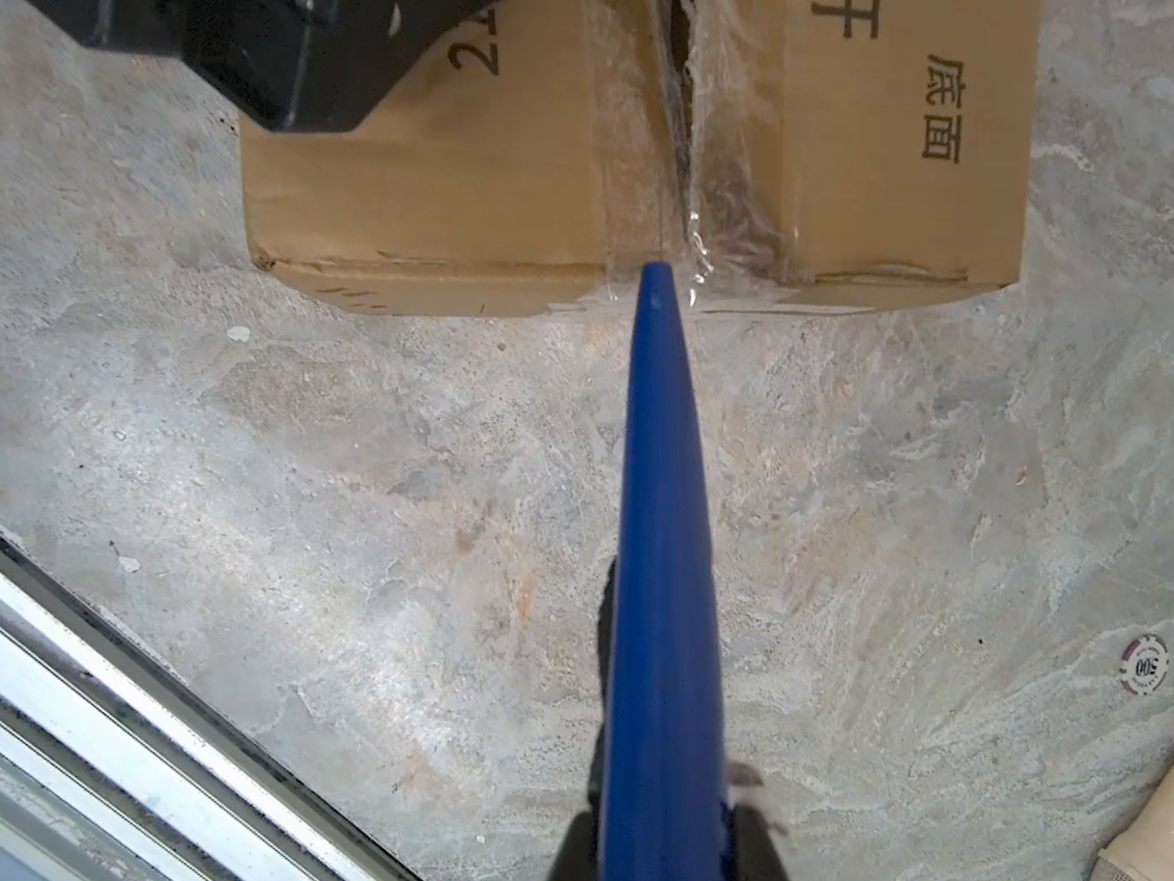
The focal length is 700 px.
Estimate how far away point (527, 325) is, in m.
0.35
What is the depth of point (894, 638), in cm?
43.3
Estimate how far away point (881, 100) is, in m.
0.18
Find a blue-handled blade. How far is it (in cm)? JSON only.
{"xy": [662, 825], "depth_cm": 7.5}
